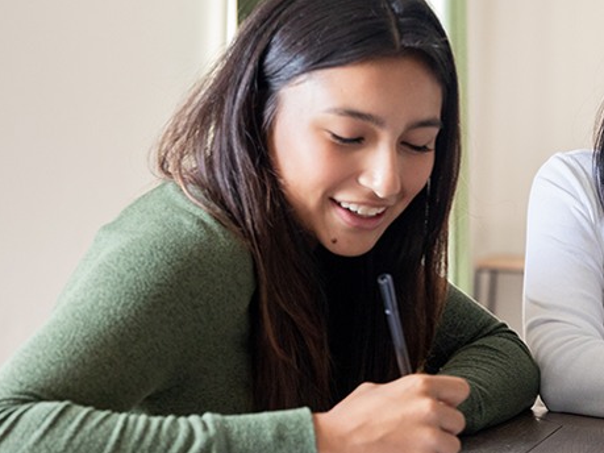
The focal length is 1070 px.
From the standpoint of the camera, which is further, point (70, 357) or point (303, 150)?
point (303, 150)

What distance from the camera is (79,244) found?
7.71 ft

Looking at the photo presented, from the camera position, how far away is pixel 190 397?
0.97 metres

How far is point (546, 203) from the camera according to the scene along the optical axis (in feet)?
4.98

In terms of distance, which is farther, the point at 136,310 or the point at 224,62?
the point at 224,62

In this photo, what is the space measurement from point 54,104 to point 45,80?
0.18ft

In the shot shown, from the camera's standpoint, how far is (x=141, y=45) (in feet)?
8.15

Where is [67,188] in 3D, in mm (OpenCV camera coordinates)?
(-489, -78, 2295)

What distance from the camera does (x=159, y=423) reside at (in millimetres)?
792

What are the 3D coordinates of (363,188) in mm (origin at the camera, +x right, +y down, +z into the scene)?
(59, -36, 1026)

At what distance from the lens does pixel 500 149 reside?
456 centimetres

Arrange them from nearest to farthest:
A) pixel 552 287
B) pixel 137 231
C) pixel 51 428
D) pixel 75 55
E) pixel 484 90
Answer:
1. pixel 51 428
2. pixel 137 231
3. pixel 552 287
4. pixel 75 55
5. pixel 484 90

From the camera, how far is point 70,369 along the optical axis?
2.66 feet

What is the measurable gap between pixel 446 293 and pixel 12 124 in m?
1.13

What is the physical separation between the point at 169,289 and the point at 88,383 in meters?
0.11

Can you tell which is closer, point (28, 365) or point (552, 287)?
point (28, 365)

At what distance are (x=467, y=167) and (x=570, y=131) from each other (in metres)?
0.50

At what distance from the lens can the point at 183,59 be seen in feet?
8.64

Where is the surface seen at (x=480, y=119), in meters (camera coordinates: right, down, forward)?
(0.75, -0.45, 4.47)

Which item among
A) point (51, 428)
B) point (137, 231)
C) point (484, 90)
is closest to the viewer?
point (51, 428)

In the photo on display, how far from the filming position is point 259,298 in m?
0.99

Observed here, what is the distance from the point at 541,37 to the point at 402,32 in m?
3.60

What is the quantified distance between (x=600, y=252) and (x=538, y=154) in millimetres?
3088
